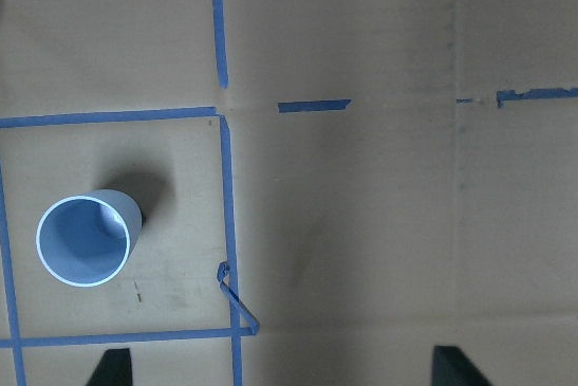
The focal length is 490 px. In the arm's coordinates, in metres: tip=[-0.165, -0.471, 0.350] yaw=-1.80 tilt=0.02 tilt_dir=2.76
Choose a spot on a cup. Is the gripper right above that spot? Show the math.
Cup: pixel (88, 232)
Spot straight below the gripper: (260, 187)
Gap right in the picture ≈ -0.175 m
Gap up in the picture ≈ -0.041 m
Picture right, in the arm's axes = (cos(yaw), sin(yaw)) = (cos(-1.80), sin(-1.80)) = (-0.227, -0.974)
Picture up, in the arm's axes = (-sin(yaw), cos(yaw)) = (0.974, -0.227)
Move = gap right × picture right + gap up × picture up = -0.175 × (-0.227, -0.974) + (-0.041) × (0.974, -0.227) = (0.000, 0.180) m
New position = tip + move = (-0.165, -0.471) + (0.000, 0.180) = (-0.165, -0.291) m
Distance to move = √(0.000² + 0.180²) = 0.180 m
Lined up (within 0.02 m)? 0.180 ≥ 0.02, so no
